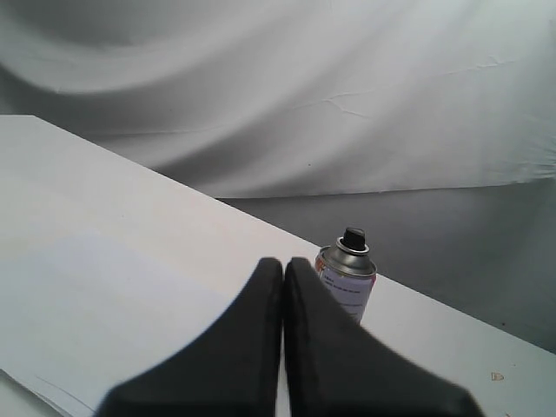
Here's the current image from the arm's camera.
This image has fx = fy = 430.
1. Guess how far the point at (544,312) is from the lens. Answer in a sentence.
The z-distance from the camera to the point at (544,312) is 35 inches.
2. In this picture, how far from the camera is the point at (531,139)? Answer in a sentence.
In camera coordinates, the point at (531,139) has a depth of 33 inches.
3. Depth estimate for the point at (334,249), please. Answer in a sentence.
From the lens, the point at (334,249) is about 17 inches away.
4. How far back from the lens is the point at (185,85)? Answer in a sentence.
The point at (185,85) lies at roughly 45 inches from the camera.
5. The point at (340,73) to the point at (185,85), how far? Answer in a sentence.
Going straight from the point at (340,73) to the point at (185,85) covers 17 inches.
